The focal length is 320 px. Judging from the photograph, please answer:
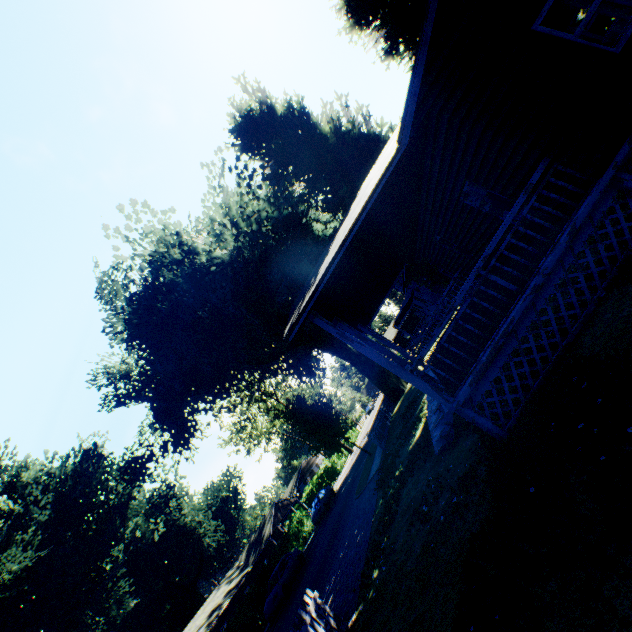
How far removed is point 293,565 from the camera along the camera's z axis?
75.1 feet

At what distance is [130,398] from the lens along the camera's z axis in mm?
29438

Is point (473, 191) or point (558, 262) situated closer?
point (558, 262)

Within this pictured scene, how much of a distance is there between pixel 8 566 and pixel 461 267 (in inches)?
1258

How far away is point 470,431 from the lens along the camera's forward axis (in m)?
7.83

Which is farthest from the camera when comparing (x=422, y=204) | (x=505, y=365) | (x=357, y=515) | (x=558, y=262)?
(x=357, y=515)

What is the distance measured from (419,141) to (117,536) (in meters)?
37.9

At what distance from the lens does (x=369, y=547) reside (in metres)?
10.2

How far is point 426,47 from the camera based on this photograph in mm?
6177

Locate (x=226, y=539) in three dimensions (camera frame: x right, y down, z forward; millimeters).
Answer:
(-15011, 37356, 53660)

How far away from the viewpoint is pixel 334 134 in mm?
18306

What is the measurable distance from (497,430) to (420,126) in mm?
6249

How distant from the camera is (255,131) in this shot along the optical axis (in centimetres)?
2136

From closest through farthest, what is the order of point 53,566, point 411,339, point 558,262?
point 558,262 → point 53,566 → point 411,339

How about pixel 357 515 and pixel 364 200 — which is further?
pixel 357 515

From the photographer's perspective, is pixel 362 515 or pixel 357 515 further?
pixel 357 515

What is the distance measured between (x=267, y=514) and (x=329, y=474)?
10.5 m

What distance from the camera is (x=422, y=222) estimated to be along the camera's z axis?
1279 centimetres

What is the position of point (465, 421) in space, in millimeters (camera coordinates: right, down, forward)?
(3899, 2751, 8373)

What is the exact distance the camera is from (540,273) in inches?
228

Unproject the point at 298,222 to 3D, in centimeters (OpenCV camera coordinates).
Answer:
(-125, -662, 2257)

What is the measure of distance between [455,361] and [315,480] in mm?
48558

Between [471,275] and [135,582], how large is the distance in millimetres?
55906
